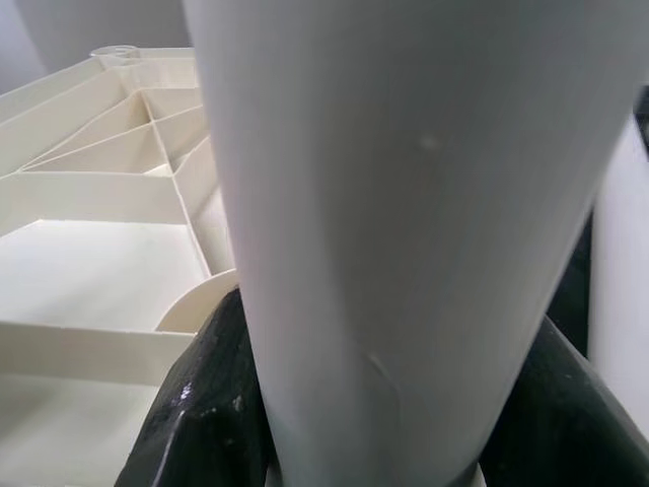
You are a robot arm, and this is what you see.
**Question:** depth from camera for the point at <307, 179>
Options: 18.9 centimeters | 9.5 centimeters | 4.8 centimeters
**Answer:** 4.8 centimeters

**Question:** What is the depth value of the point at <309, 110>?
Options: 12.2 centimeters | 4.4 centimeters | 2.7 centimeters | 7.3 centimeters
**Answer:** 4.4 centimeters

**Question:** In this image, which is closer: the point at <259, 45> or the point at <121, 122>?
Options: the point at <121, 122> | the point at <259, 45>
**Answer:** the point at <259, 45>

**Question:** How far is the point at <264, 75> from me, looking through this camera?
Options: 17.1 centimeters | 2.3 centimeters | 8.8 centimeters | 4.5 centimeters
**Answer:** 4.5 centimeters

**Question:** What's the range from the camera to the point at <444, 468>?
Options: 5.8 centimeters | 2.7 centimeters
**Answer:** 5.8 centimeters

